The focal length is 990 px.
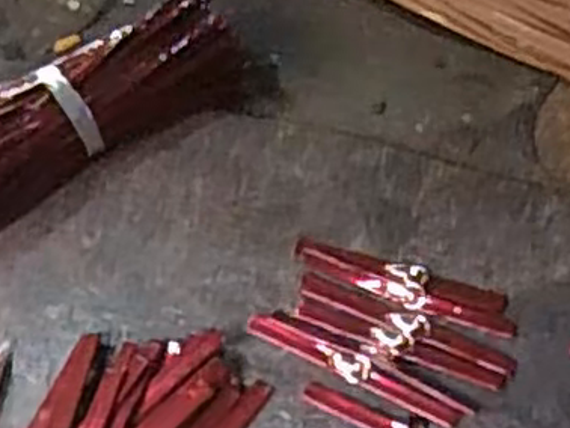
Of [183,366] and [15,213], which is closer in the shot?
[183,366]

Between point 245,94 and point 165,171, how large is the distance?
0.285 ft

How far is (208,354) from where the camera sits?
0.60 m

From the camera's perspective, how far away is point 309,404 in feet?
2.00

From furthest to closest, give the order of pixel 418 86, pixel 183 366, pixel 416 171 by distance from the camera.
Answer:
pixel 418 86 > pixel 416 171 > pixel 183 366

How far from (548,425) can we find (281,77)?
1.085 feet

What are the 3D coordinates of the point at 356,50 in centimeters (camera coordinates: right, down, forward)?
(5.7, -13.1, 78.8)

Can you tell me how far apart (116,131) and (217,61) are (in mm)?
89

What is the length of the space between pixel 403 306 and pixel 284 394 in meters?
0.09

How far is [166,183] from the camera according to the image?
70.2 centimetres

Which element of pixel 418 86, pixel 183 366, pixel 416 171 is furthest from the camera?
pixel 418 86

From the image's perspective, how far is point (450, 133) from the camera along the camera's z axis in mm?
718

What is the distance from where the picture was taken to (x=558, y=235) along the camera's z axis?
2.136ft

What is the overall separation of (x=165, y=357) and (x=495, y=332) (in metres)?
0.21

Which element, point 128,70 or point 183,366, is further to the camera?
point 128,70

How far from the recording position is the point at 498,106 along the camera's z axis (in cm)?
74.6

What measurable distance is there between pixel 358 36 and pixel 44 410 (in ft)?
1.25

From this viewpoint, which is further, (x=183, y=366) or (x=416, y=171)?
(x=416, y=171)

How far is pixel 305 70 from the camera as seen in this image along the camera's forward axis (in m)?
0.77

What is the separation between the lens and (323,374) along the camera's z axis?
617 mm

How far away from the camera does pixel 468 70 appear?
785mm

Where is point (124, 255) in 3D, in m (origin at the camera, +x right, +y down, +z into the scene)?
(-0.108, 0.028, 0.674)

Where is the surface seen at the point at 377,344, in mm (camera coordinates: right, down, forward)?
(58, 82, 620)
